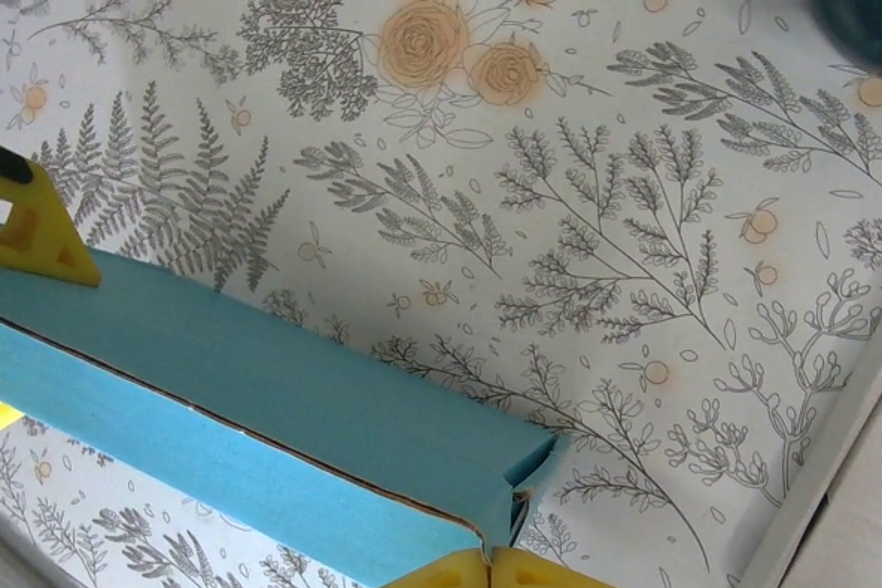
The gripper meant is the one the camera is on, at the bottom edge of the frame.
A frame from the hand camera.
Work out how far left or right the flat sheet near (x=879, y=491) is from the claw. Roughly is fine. right by 13cm
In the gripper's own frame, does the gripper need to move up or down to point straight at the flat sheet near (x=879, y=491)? down
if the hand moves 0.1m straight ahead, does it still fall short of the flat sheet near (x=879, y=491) no
